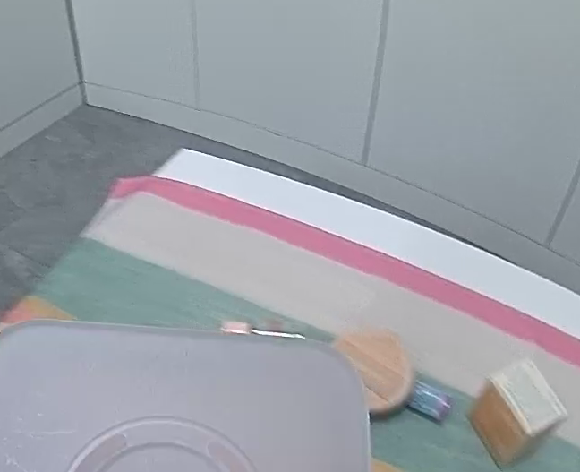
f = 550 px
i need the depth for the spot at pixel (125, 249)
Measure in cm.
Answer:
47.4
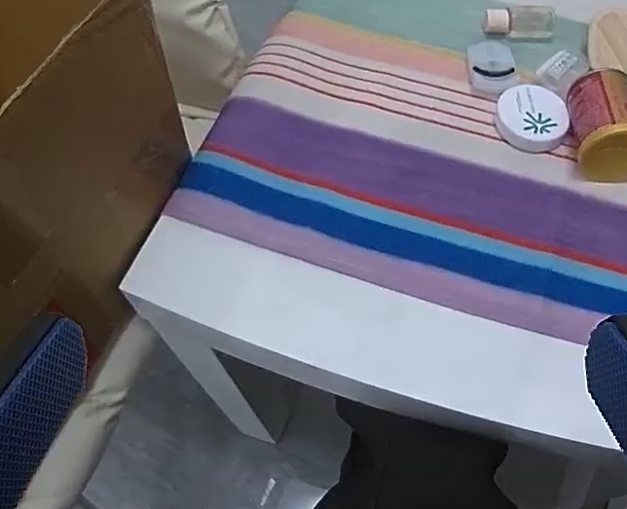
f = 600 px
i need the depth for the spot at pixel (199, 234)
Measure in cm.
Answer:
38.9
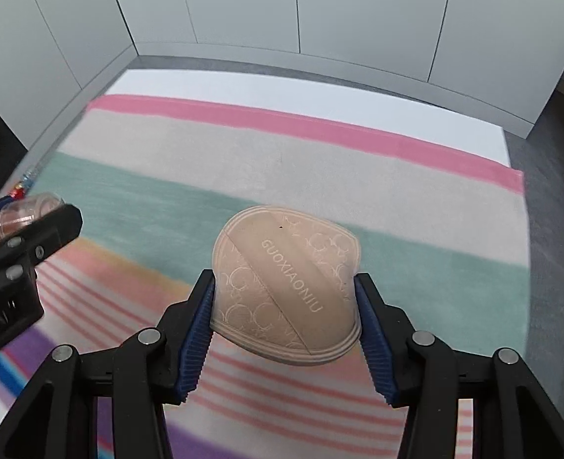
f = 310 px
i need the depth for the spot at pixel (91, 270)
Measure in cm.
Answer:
23.8
